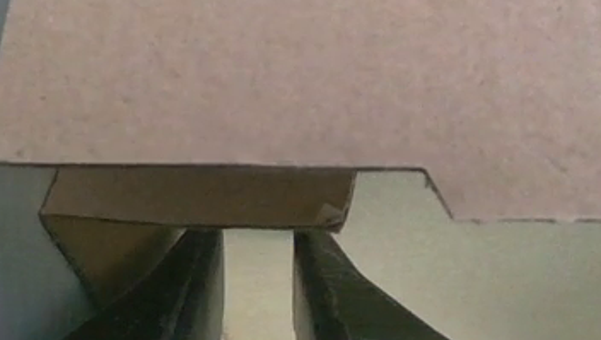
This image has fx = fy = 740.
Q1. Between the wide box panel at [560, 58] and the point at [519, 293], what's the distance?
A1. 4.2 inches.

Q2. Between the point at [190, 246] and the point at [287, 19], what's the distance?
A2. 2.1 inches.

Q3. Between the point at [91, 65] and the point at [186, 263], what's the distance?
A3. 1.8 inches.

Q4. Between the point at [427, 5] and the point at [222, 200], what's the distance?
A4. 1.6 inches.

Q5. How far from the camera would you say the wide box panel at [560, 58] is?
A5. 3.1 inches.

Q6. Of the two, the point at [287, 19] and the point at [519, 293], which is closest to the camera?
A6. The point at [287, 19].

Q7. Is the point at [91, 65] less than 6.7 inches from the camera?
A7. Yes.

